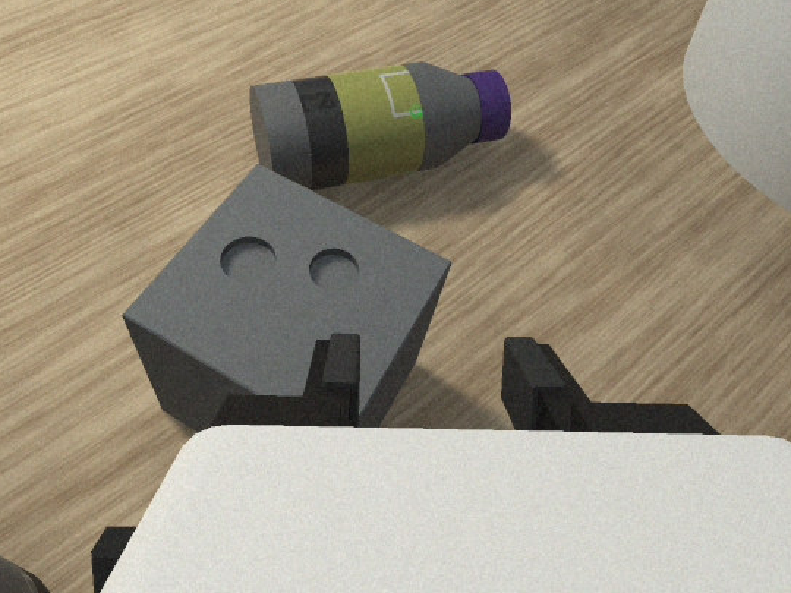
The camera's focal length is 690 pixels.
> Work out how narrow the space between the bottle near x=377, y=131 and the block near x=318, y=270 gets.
2.8 centimetres
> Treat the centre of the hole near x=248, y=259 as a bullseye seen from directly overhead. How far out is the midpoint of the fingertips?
5.9 centimetres
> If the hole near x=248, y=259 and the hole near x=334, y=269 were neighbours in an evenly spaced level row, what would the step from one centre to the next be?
2.4 centimetres
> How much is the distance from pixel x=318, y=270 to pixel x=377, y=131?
8.8 centimetres
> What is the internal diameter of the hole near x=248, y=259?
1.5 centimetres
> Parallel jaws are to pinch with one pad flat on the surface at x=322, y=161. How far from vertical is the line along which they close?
71°
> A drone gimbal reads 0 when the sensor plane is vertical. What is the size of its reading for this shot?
59°
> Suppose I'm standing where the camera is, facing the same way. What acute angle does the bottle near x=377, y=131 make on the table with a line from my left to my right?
18°
